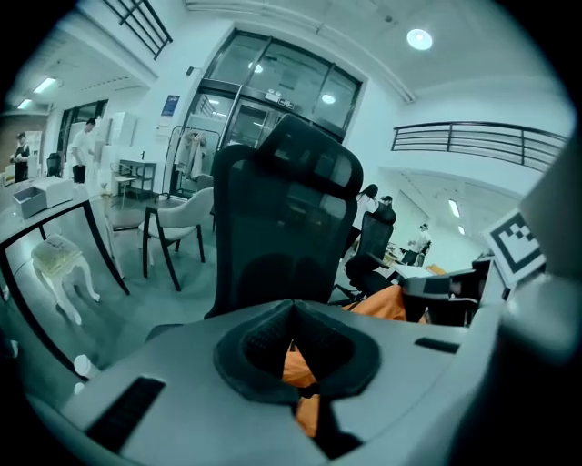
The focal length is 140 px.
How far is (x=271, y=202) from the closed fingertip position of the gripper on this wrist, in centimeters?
29.7

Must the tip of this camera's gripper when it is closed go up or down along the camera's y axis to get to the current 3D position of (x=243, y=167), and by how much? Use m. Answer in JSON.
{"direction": "up", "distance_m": 0.216}

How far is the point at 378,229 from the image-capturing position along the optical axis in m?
1.303

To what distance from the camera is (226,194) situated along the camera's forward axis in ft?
1.026

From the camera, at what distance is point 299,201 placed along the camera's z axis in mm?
406

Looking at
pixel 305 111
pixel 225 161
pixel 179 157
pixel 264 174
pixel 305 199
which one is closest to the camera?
pixel 225 161

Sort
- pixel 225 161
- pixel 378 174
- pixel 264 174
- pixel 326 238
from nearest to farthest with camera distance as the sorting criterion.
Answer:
pixel 225 161, pixel 264 174, pixel 326 238, pixel 378 174

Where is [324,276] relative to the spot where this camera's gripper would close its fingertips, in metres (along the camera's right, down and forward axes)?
(0.123, 0.114, 0.399)

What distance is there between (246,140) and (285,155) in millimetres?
3010

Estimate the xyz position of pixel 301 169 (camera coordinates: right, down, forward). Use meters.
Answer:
(0.032, -0.175, 0.362)

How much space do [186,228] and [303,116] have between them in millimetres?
3241

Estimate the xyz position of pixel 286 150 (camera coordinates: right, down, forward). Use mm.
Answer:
(-8, -207, 317)

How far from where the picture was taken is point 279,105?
2.315 m

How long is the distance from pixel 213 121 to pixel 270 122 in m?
1.240

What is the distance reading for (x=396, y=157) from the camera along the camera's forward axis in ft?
8.807

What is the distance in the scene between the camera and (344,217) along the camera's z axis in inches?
19.94

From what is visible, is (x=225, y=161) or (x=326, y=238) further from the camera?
(x=326, y=238)

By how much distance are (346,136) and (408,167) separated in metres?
1.668

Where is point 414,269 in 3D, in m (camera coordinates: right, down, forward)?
(0.957, 0.287, 0.832)

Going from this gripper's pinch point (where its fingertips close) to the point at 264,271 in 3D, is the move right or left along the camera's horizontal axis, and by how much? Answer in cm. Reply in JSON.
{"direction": "left", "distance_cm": 8.4}

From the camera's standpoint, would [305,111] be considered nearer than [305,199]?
No

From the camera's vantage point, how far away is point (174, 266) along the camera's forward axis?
41.88 inches

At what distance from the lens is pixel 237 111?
2.257 meters

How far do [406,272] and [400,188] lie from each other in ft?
14.249

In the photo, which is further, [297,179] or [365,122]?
[365,122]

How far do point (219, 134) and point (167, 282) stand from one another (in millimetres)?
2893

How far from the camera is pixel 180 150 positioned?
6.264 ft
